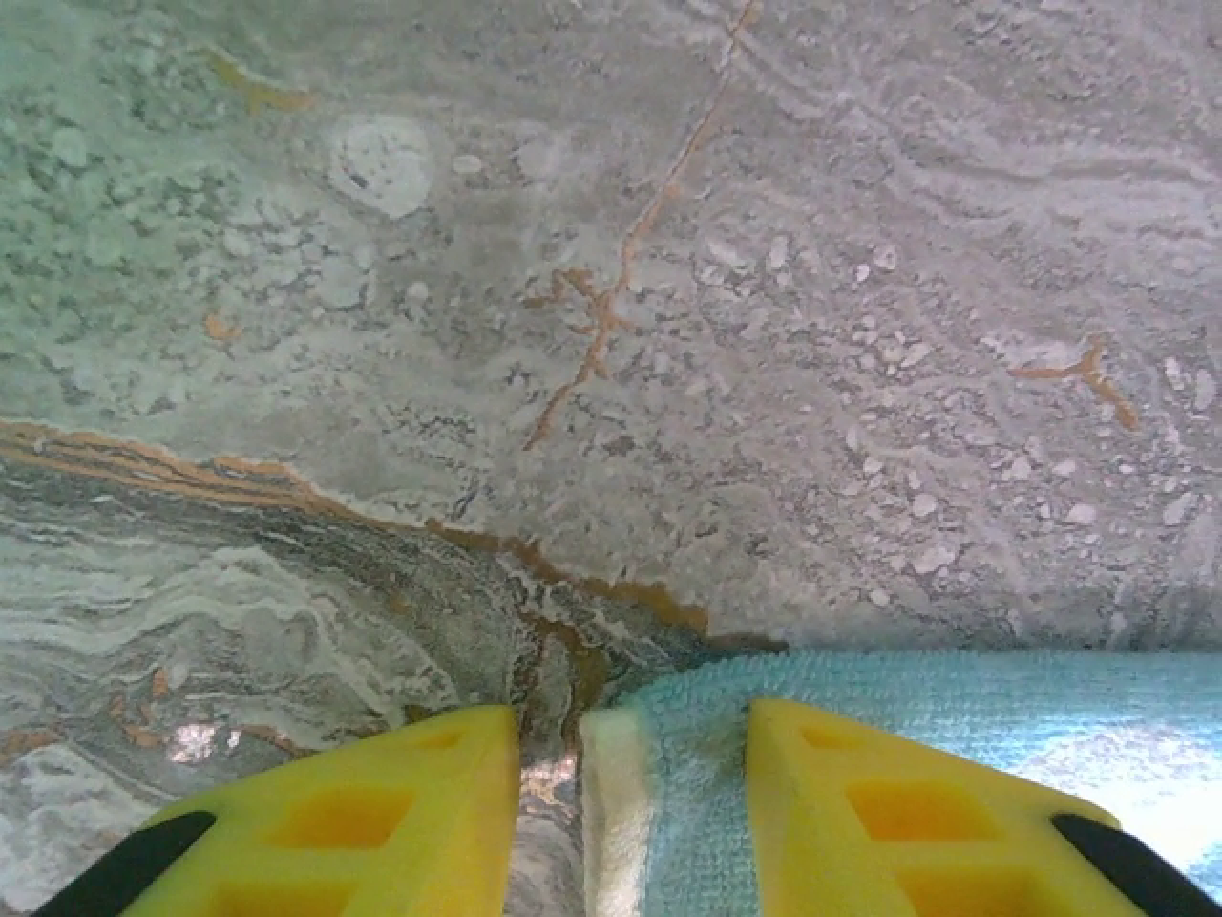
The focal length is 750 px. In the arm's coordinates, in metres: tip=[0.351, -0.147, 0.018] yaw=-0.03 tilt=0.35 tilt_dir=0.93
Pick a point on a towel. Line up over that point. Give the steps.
Towel: at (1117, 730)
Going straight down, the gripper lands at: (630, 741)
Offset right in the picture ≈ 0.066 m
Offset up in the picture ≈ -0.003 m
Picture right, in the arm's axes = (cos(yaw), sin(yaw)) = (cos(-0.03), sin(-0.03)) = (1.000, -0.030)
Picture up, in the arm's axes = (-sin(yaw), cos(yaw)) = (0.030, 1.000)
Move = offset right * picture right + offset up * picture up = 0.066 * (1.000, -0.030) + (-0.003) * (0.030, 1.000) = (0.066, -0.005) m
Target = tip + move = (0.351, -0.147) + (0.066, -0.005) = (0.417, -0.152) m
Distance to move = sqrt(0.066^2 + (-0.005)^2) = 0.066 m
Lined up before moving (within 0.02 m)? 0.066 >= 0.02, so no
